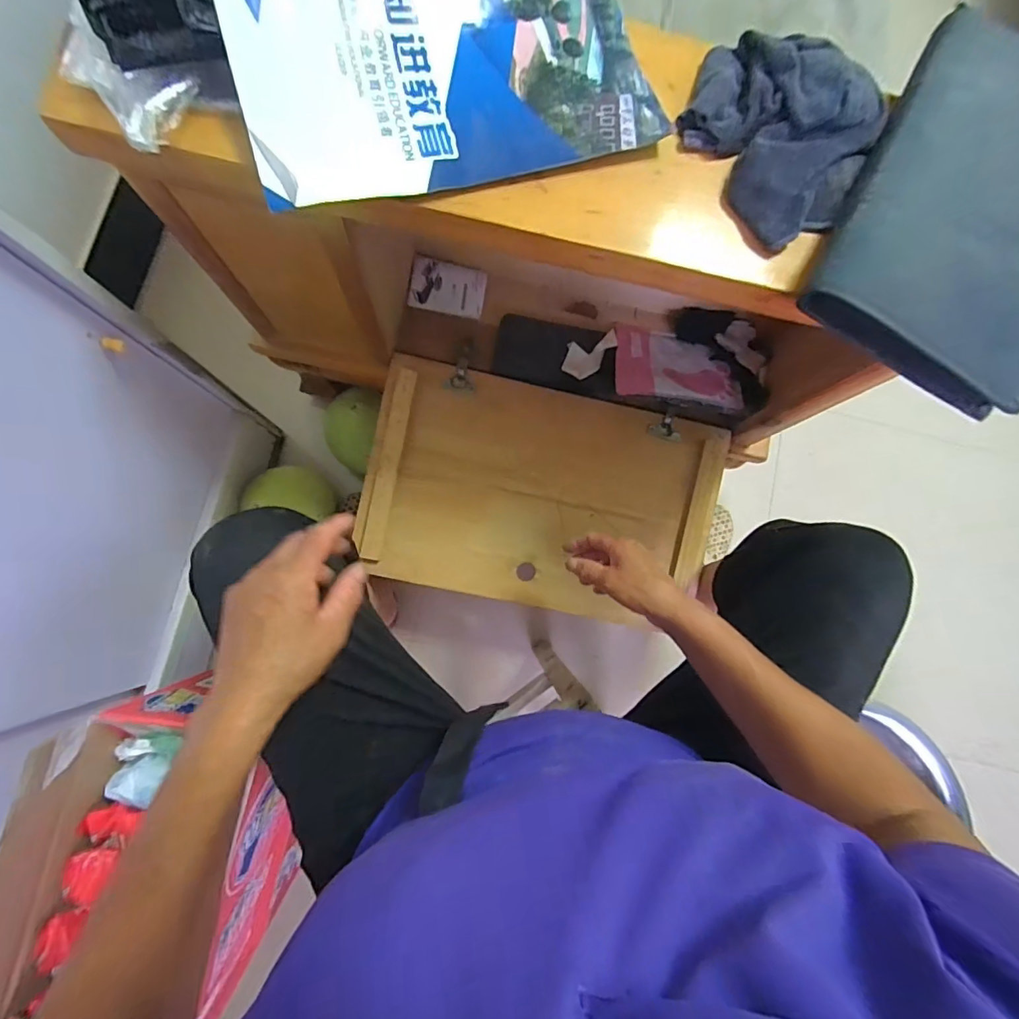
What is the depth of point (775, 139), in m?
0.336
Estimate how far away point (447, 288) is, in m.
0.671
